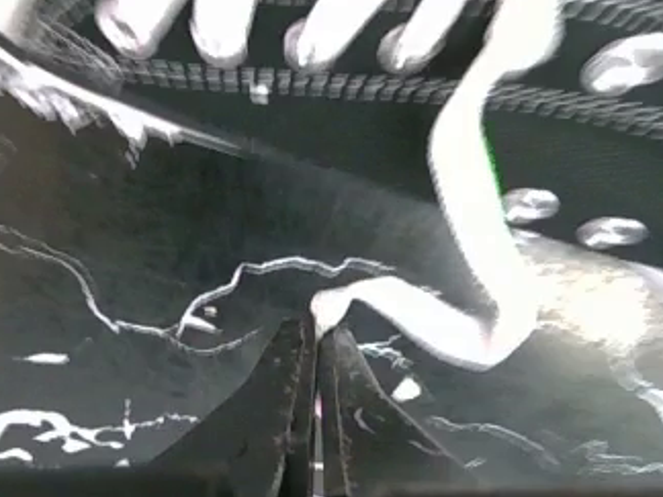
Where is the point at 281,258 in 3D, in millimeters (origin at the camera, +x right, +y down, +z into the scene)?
(-12, 2, 199)

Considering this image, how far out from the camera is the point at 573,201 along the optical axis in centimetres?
15.0

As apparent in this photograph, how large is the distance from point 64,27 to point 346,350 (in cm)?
7.5

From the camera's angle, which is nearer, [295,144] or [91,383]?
[295,144]

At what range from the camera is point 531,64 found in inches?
4.70

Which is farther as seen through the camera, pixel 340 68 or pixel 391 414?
pixel 340 68

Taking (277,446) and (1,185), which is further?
(1,185)

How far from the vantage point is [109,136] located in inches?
7.45

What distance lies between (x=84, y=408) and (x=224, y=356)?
0.041 metres

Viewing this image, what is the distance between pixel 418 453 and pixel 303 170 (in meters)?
0.114

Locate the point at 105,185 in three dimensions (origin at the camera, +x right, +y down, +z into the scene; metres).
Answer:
(-0.055, -0.015, 0.193)

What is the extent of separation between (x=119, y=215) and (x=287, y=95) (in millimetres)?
69

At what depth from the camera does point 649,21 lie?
115mm

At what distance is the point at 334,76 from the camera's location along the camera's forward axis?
0.141m

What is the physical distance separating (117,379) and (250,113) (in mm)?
94

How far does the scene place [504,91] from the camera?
131 millimetres

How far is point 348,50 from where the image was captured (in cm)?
13.1

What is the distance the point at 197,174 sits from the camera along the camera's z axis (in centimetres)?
19.2

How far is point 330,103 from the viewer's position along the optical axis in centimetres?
14.6

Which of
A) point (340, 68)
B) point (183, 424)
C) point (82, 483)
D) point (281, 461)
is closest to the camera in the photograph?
point (82, 483)

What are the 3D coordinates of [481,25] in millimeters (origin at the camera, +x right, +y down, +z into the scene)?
(23, -34, 121)

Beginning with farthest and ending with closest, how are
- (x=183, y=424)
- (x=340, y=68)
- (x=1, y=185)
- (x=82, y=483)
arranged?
(x=183, y=424), (x=1, y=185), (x=340, y=68), (x=82, y=483)

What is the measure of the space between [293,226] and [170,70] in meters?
0.061
